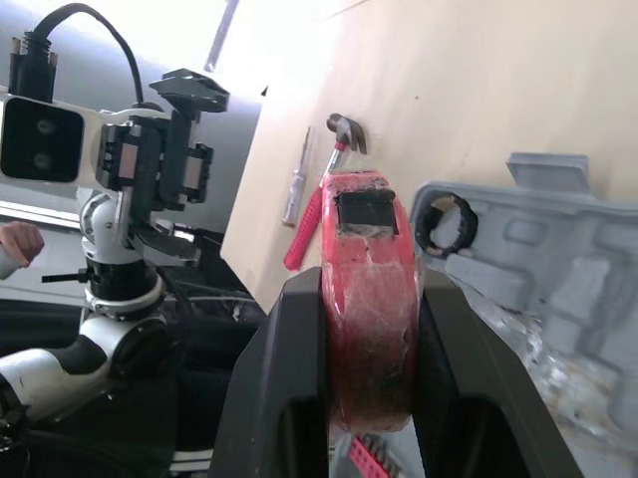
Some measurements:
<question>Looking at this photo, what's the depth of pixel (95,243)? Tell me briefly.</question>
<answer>Roughly 31.0 cm from the viewpoint.</answer>
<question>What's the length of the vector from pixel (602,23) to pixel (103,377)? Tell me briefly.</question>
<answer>approx 44.7 cm</answer>
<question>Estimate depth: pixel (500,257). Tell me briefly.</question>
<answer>22.3 cm from the camera.</answer>
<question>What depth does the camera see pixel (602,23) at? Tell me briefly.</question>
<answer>About 21.1 cm.</answer>
